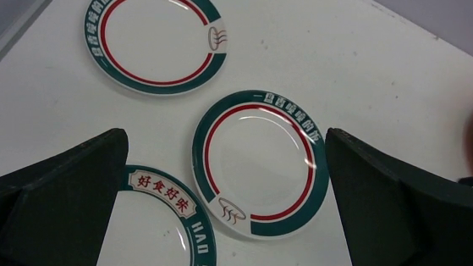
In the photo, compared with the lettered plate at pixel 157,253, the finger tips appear higher.
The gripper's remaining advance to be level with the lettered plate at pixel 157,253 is 1.7 cm.
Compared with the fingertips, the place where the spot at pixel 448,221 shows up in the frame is lower.
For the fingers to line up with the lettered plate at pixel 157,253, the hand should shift 8.4 cm left.
